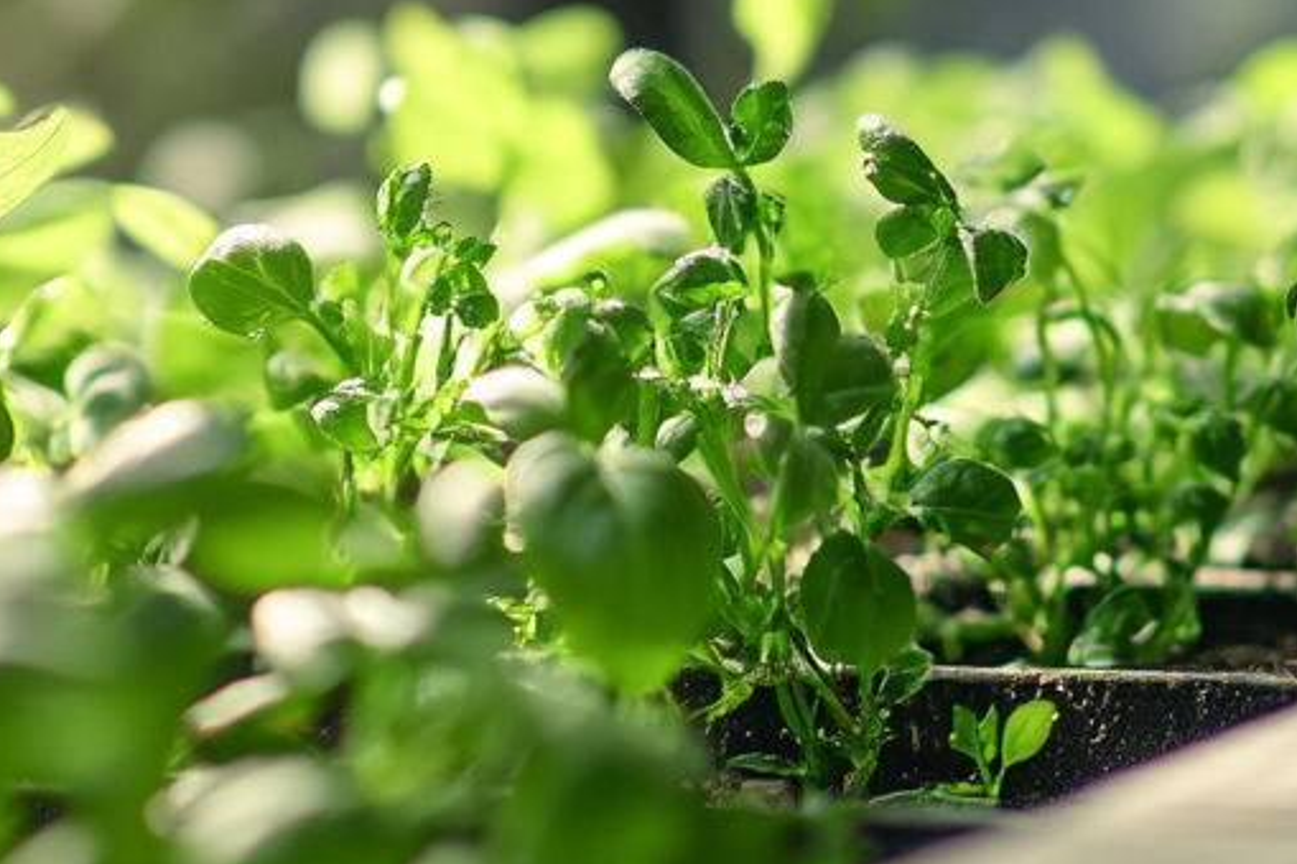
To grasp the round green leaf located at [620, 556], what opening width is needed?
Answer: It's about 2.1 cm across.
How long is the round green leaf located at [620, 556], measured along its longest visible side?
Answer: Estimated 2.9 cm.
